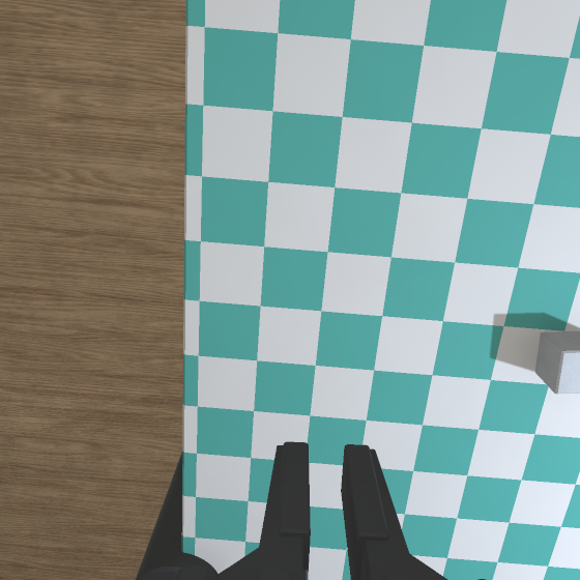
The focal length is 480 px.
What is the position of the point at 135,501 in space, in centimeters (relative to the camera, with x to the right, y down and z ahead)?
(-50.4, 69.0, 157.2)

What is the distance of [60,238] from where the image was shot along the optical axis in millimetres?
1290

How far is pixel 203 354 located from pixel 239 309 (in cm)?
5.4

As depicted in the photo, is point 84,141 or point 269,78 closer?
point 269,78

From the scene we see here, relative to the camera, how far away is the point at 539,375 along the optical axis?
0.407m

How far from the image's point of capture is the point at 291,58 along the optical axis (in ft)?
1.116

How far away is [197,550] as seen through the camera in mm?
490

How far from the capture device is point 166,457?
1.512 m

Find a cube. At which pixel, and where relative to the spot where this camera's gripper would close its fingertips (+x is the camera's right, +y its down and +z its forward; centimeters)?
(559,360), offset (19.8, 0.6, 23.9)

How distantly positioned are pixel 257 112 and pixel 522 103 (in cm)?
19.1

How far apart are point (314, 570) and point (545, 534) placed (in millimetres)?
231

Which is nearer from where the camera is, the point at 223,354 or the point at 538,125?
the point at 538,125

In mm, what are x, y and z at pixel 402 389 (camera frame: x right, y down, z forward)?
(99, 88, 424)

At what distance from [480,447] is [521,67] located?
31.8cm

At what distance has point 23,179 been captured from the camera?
124.1 cm

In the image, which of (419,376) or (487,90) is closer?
(487,90)

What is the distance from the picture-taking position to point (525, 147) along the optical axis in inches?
14.01

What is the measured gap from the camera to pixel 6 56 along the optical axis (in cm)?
114.7
